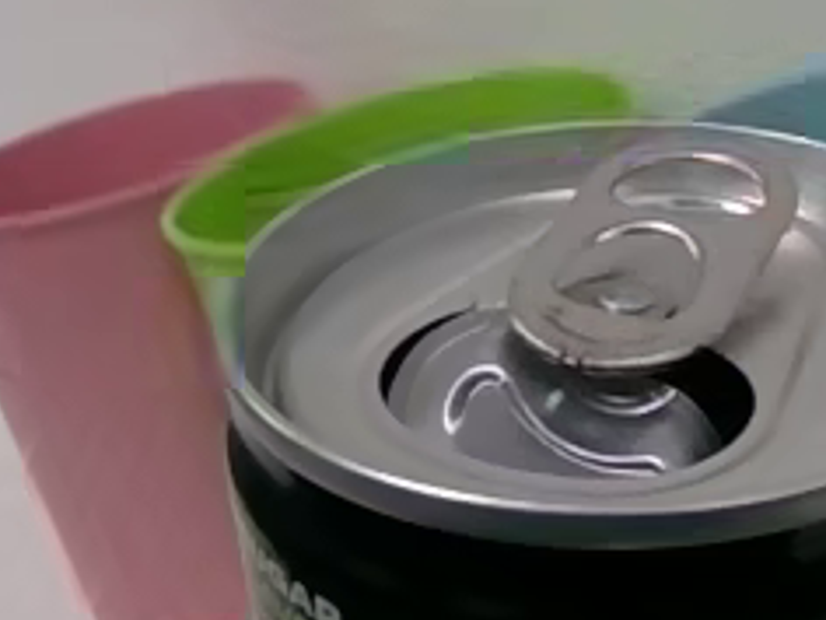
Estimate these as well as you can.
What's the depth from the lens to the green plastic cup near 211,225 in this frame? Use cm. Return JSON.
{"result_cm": 48}
